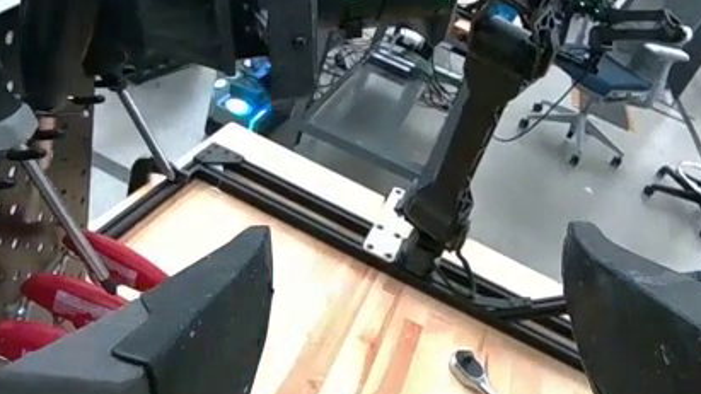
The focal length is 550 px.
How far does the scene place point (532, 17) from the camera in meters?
0.52

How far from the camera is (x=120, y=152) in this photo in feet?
6.93

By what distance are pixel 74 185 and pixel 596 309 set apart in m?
0.35

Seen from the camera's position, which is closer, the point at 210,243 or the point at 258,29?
the point at 258,29

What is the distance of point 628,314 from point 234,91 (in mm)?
2392

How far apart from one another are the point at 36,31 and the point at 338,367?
0.55 meters

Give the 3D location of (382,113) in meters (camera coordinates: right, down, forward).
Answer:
(0.162, -0.416, 2.719)

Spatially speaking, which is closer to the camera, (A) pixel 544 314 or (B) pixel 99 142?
(A) pixel 544 314

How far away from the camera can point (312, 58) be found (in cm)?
23.0

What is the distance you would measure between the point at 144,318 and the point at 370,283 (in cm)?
74.9

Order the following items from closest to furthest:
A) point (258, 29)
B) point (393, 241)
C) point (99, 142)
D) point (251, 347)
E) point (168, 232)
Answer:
point (251, 347), point (258, 29), point (168, 232), point (393, 241), point (99, 142)

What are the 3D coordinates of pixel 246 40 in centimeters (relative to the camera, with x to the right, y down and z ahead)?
(-4.8, -7.3, 25.3)

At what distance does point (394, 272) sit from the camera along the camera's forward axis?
2.731 feet

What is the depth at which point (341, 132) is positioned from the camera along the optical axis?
2.45m

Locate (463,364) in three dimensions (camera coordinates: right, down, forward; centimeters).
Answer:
(14.6, 21.4, 72.2)

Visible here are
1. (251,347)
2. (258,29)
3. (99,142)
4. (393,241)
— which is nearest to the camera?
(251,347)

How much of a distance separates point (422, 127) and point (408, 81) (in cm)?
45.2

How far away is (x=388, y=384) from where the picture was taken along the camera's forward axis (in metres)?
0.68

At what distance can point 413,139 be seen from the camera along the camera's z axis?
2604 mm

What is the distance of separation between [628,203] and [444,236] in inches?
110.04

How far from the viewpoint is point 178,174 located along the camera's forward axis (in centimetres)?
83.6

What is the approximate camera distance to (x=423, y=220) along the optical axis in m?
0.77

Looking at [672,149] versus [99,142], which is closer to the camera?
[99,142]
